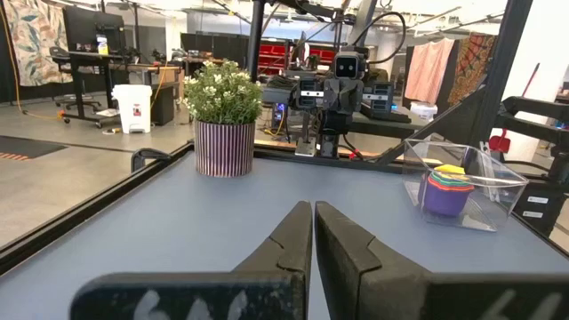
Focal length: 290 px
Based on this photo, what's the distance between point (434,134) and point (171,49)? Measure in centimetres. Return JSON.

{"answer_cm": 515}

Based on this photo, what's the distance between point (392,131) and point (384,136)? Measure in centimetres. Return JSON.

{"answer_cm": 4}

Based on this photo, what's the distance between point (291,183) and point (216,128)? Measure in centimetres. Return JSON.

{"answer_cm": 19}

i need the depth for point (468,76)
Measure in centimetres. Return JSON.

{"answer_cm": 389}

